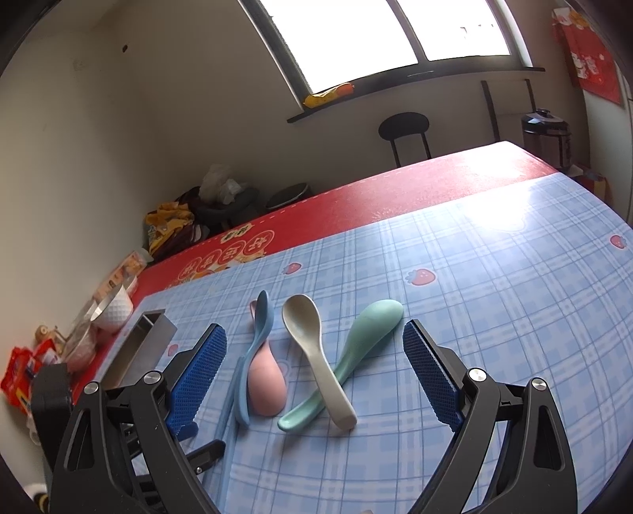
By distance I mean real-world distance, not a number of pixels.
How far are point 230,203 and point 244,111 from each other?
0.494 metres

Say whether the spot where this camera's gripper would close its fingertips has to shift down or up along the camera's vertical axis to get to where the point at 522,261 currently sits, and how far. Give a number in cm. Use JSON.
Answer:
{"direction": "up", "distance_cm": 3.8}

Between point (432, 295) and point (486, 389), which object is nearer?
point (486, 389)

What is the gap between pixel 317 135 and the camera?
1.086 meters

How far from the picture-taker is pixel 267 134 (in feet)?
3.638

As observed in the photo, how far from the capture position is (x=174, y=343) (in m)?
0.322

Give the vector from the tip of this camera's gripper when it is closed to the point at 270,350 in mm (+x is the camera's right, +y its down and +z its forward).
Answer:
(-42, 50, 98)

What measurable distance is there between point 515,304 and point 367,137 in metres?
1.113

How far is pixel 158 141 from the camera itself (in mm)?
1145

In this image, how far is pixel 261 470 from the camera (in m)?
0.134

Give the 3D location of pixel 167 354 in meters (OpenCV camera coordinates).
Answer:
(-0.219, 0.139, 0.306)

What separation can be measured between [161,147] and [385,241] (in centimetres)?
149.4

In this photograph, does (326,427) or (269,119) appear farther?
(269,119)

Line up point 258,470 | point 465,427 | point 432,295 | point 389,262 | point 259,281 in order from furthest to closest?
point 259,281 → point 389,262 → point 432,295 → point 258,470 → point 465,427

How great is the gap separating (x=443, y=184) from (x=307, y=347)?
0.333 m

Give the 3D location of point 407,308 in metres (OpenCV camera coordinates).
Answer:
(0.086, 0.042, 0.206)

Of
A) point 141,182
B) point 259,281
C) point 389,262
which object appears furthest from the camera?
point 141,182

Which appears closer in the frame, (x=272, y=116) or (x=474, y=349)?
(x=474, y=349)

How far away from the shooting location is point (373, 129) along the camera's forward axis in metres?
1.025

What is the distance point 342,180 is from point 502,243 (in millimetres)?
1075

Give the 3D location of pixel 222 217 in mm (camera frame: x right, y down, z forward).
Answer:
(-417, -209, 1069)

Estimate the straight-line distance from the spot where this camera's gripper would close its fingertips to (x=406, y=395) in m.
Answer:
0.089

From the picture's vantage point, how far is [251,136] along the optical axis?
3.682 feet

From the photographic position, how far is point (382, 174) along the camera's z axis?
484mm

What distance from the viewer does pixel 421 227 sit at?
28.8 centimetres

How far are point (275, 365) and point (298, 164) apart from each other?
114.9cm

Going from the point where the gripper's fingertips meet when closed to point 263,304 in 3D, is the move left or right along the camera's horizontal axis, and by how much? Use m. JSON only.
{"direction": "left", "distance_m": 0.055}
